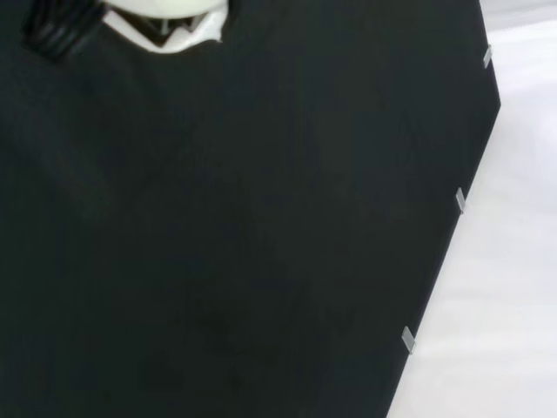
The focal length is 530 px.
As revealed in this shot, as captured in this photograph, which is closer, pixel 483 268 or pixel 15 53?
pixel 15 53

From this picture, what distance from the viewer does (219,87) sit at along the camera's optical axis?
1.392 feet

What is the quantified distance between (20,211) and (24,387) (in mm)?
104

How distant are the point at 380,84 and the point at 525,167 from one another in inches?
15.88

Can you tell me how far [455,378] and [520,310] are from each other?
0.134 meters

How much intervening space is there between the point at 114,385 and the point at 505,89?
3.086 feet

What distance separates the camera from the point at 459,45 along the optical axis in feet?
2.736

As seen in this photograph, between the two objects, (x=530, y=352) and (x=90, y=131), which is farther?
(x=530, y=352)

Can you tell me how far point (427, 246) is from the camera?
0.792 meters

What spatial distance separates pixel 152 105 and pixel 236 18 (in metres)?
0.116

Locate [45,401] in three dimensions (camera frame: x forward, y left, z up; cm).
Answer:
(32.5, 14.2, -11.6)

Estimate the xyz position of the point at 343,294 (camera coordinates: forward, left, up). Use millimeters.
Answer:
(602, -71, -96)

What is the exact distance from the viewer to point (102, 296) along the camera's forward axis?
0.351m

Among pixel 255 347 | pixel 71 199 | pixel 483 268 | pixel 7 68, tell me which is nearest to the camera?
pixel 7 68

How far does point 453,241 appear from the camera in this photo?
0.854 meters

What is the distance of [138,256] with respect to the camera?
372mm

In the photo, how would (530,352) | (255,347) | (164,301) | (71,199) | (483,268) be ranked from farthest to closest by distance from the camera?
1. (483,268)
2. (530,352)
3. (255,347)
4. (164,301)
5. (71,199)

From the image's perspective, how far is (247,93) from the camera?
45.1 cm

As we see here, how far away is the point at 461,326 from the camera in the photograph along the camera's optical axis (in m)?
0.754

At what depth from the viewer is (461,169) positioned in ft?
2.907

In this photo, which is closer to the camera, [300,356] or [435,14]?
[300,356]

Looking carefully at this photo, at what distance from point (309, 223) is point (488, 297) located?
1.224 ft

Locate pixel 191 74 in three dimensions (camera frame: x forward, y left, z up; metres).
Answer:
(0.400, 0.067, 0.102)
